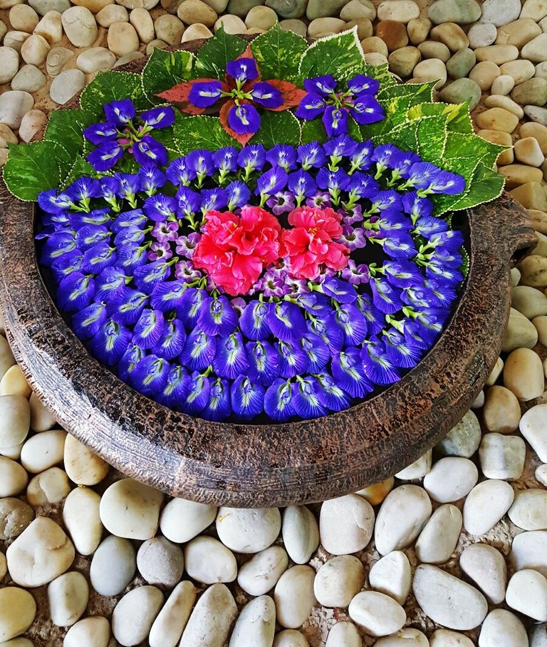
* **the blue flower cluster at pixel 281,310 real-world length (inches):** 15.2
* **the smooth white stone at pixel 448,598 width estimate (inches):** 1.9
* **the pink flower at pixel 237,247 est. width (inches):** 3.2
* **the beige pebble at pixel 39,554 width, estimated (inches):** 2.2
